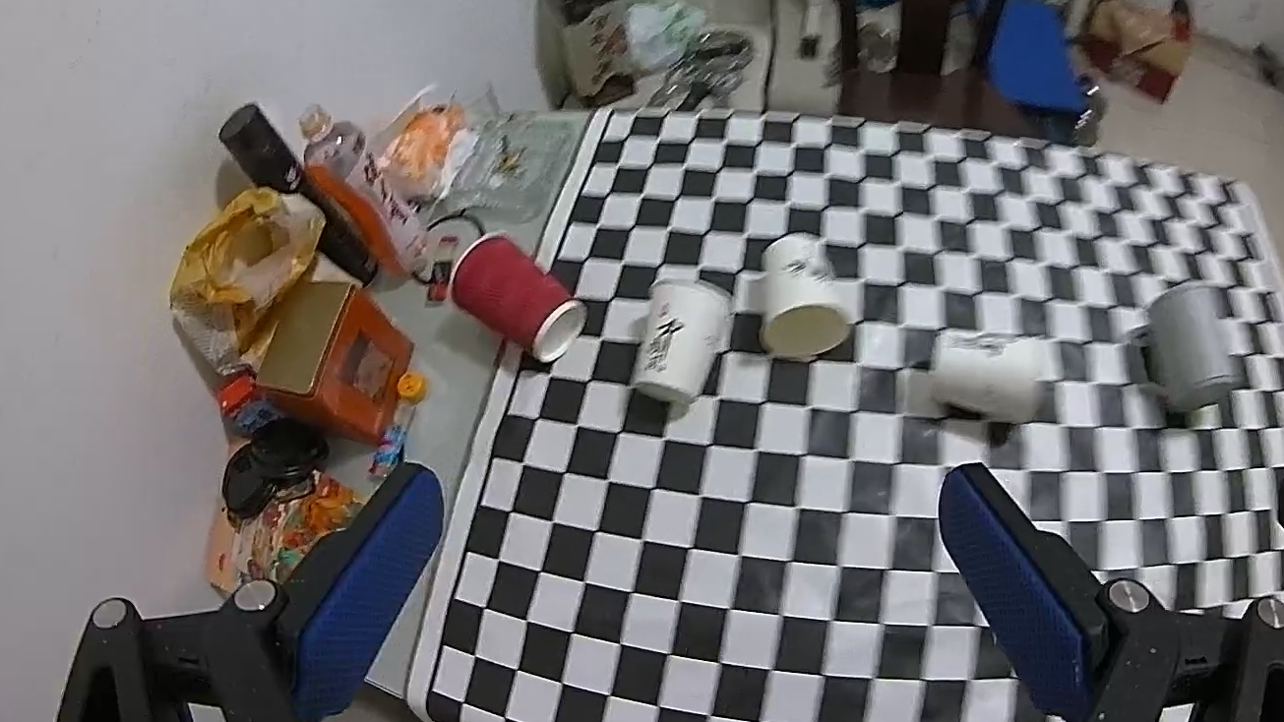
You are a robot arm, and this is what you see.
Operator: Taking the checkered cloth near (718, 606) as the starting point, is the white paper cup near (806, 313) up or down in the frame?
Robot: Up
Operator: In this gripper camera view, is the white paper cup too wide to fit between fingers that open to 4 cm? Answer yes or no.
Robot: Yes
